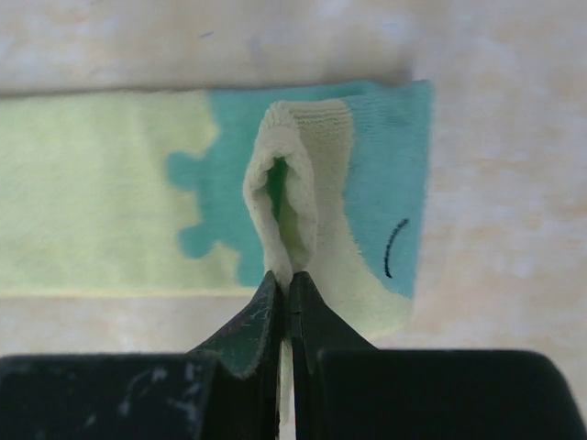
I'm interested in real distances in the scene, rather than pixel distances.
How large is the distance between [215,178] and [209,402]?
0.198m

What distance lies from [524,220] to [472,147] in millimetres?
53

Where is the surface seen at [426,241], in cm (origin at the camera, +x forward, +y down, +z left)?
(22.9, 1.2, -7.7)

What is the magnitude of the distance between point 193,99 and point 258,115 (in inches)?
1.41

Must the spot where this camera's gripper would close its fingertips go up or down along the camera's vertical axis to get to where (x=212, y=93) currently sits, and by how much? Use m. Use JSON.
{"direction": "up", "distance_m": 0.088}

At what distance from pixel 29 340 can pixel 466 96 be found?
0.330 m

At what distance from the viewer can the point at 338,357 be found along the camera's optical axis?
3.4 cm

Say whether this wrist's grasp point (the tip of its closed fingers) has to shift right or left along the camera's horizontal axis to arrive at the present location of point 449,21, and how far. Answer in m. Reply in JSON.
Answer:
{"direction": "right", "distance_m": 0.074}

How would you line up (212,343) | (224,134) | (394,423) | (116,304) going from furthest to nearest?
1. (116,304)
2. (224,134)
3. (212,343)
4. (394,423)

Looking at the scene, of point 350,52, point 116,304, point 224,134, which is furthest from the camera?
point 116,304

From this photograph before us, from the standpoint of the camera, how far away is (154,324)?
272mm

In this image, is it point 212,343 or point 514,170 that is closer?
point 212,343

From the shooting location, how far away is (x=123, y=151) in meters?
0.225

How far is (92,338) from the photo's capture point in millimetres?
283

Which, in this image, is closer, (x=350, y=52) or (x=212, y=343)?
(x=212, y=343)

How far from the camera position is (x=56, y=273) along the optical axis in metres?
0.263

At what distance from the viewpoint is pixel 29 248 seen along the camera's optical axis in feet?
0.845

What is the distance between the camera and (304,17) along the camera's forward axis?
19.0 centimetres

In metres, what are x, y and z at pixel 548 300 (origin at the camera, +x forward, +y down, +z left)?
(0.236, 0.049, -0.156)

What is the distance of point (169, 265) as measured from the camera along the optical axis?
0.827ft

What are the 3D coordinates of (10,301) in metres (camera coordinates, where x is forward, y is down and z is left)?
(0.277, 0.057, 0.197)

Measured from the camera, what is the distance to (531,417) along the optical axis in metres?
0.030

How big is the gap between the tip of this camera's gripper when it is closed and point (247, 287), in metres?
0.110

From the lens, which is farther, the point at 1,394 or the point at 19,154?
the point at 19,154

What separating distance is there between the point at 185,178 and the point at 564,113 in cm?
20.2

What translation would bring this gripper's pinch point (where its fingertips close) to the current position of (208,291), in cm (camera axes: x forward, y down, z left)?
(10.8, 2.4, 5.4)
